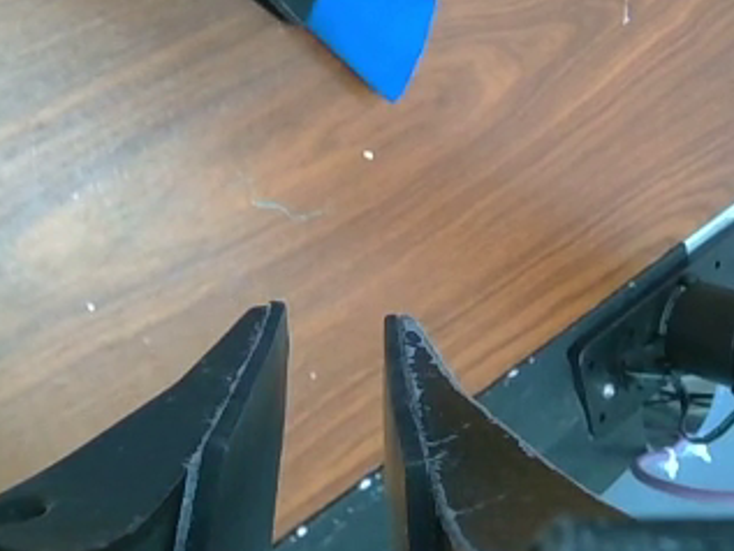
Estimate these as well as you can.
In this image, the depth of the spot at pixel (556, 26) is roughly 507 mm.
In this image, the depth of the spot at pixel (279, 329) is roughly 136 mm.
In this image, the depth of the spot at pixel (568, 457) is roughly 588 mm.
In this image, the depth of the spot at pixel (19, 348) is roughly 363 mm.
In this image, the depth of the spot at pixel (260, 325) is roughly 134 mm.
